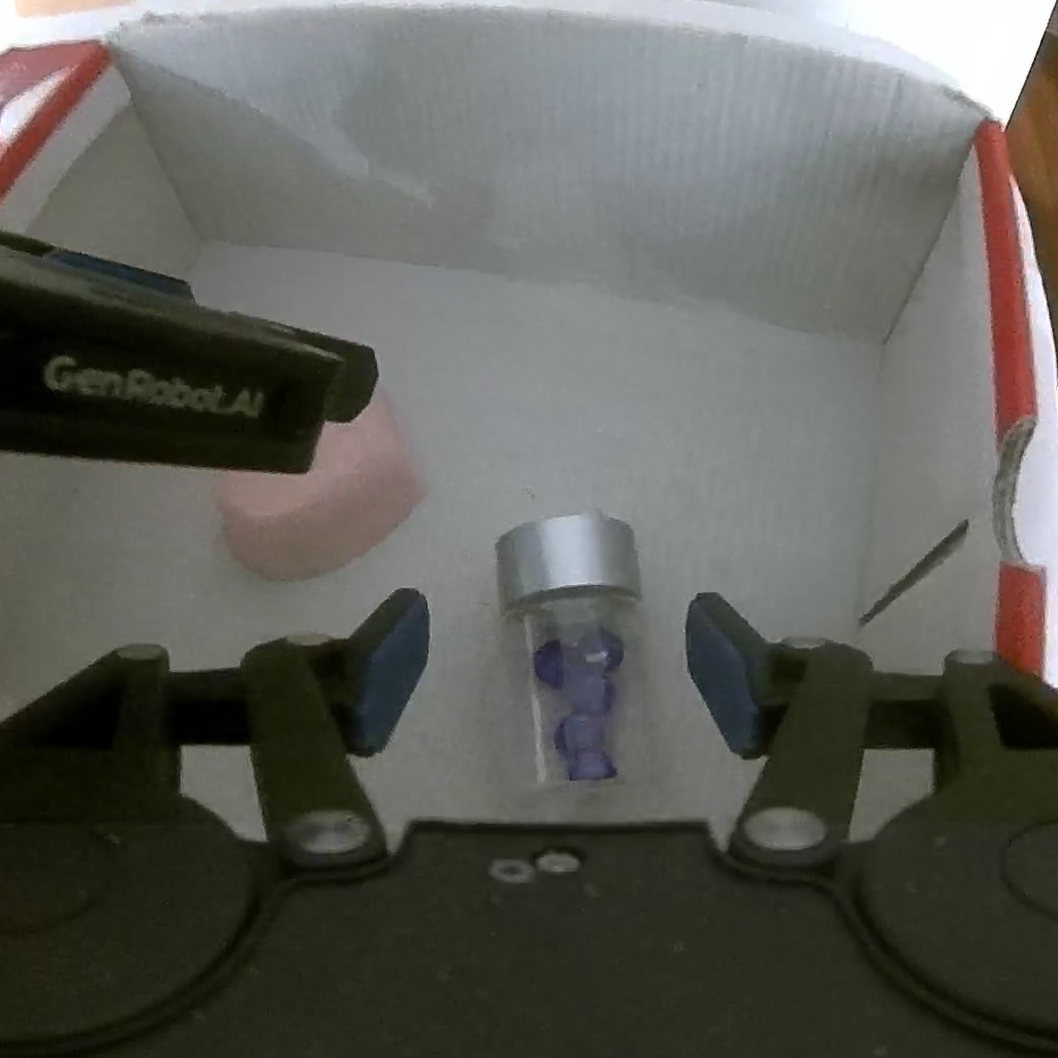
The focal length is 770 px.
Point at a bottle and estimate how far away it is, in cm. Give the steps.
Pixel: (567, 575)
Opposite edges: (507, 658), (636, 644)
Apparent span = √((636 − 507)² + (658 − 644)²) = 130 px
True span ≈ 3.5 cm
Distance from the camera = focal length × true span ÷ apparent span = 770 × 3.5 ÷ 130 = 20.7 cm
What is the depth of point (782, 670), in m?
0.095
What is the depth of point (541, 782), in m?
0.195
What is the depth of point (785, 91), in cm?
18.5
